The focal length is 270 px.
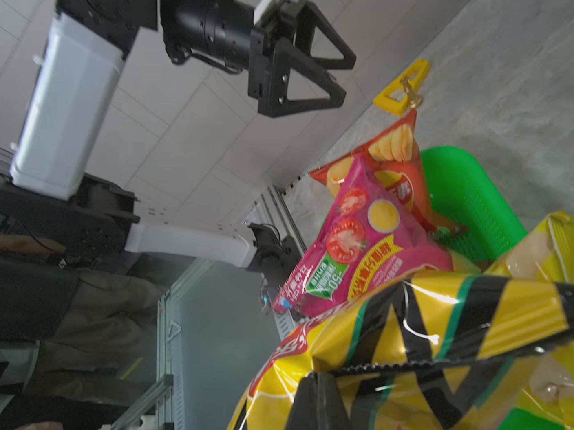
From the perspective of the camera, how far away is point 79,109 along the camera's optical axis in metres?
0.310

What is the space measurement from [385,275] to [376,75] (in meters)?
0.625

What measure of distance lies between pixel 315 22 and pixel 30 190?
0.353 metres

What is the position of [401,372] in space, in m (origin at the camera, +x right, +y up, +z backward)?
(0.039, -0.050, -0.086)

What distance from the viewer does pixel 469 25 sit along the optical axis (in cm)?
59.7

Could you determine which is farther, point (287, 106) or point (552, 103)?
point (552, 103)

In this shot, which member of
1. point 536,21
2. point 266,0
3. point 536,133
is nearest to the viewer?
point 266,0

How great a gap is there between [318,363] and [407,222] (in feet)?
0.898

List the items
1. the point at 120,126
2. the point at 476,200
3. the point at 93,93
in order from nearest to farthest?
the point at 93,93, the point at 476,200, the point at 120,126

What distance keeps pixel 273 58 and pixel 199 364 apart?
0.721 meters

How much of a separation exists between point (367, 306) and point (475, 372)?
0.039 meters

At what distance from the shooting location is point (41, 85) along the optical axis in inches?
11.55

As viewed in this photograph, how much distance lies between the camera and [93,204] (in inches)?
14.84

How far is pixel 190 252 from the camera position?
1.507 feet

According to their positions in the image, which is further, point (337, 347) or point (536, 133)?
point (536, 133)

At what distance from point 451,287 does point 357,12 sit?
75.5 centimetres

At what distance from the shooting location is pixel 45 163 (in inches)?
12.76

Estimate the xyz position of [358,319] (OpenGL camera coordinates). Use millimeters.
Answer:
(26, -35, -94)

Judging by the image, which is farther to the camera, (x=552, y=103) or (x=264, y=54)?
(x=552, y=103)

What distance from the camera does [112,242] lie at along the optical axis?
382 mm

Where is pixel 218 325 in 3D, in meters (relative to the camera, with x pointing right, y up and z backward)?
(-0.183, -0.282, -0.756)

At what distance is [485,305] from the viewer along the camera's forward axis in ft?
0.249

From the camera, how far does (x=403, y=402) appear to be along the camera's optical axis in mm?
88
